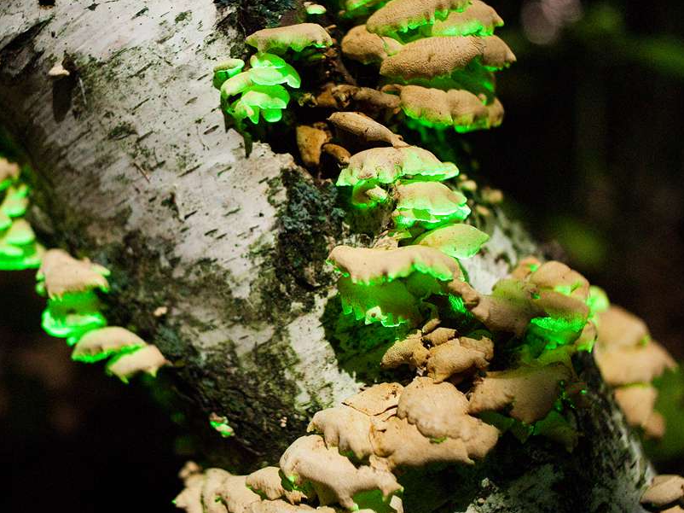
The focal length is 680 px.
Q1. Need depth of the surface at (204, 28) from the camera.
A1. 0.130 m or so.

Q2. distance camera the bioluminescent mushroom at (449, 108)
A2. Maybe 0.128 m.

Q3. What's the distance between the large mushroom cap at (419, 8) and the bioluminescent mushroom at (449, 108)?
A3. 0.019 m

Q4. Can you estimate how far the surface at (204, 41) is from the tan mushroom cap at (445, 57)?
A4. It's about 0.046 m.

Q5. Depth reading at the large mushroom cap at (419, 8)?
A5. The camera is 0.125 m from the large mushroom cap at (419, 8).

